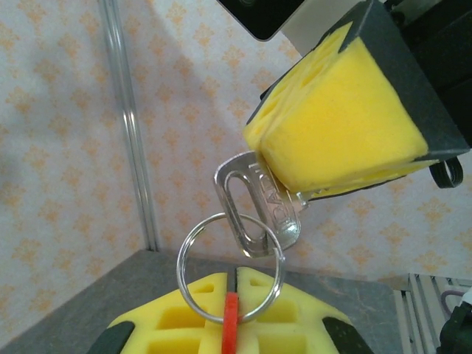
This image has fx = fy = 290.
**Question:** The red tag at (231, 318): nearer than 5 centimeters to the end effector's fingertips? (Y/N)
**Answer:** Y

